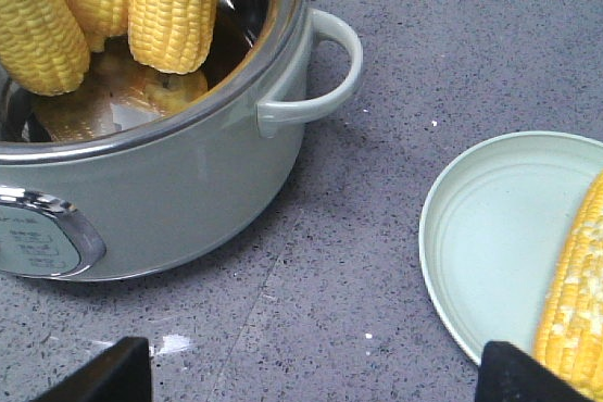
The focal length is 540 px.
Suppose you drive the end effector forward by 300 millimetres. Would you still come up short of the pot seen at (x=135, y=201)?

no

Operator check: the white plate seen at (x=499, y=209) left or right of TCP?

right

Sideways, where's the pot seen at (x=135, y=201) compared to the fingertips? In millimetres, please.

84 left

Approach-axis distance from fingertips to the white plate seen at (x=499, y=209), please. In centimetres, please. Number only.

25.4

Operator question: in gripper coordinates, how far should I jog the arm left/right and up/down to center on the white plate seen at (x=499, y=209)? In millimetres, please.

126 right; 40 down

